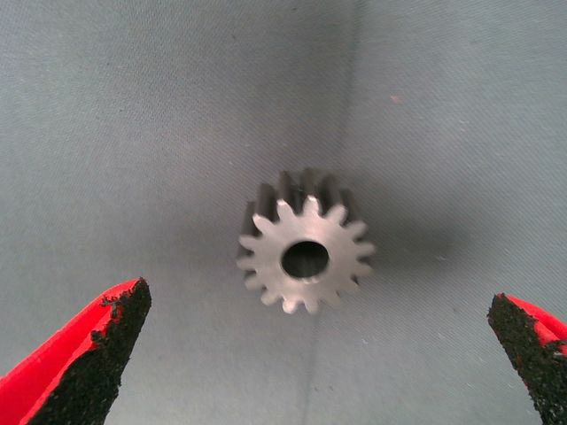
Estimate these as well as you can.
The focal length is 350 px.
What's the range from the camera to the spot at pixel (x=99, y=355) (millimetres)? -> 69 millimetres.
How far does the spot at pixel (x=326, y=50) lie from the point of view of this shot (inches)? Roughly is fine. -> 4 inches.
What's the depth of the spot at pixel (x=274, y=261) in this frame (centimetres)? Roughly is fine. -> 11 centimetres.
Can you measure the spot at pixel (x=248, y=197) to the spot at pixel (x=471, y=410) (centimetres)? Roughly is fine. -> 17 centimetres.
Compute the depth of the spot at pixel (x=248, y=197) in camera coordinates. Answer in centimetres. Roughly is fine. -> 12 centimetres.
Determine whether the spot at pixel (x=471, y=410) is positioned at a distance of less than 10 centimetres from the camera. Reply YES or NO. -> NO.
